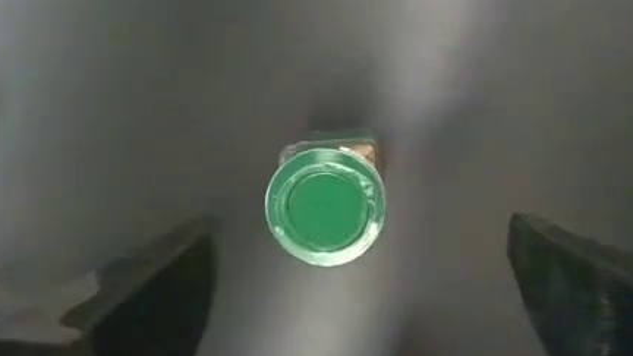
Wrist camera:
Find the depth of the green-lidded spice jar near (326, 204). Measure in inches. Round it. 7 inches.
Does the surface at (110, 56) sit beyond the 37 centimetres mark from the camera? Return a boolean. False
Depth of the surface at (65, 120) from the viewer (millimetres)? 294 millimetres.
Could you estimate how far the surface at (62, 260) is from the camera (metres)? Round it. 0.31 metres.
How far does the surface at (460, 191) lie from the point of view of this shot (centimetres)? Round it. 27 centimetres.
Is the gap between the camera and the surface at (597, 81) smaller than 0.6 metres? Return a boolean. True
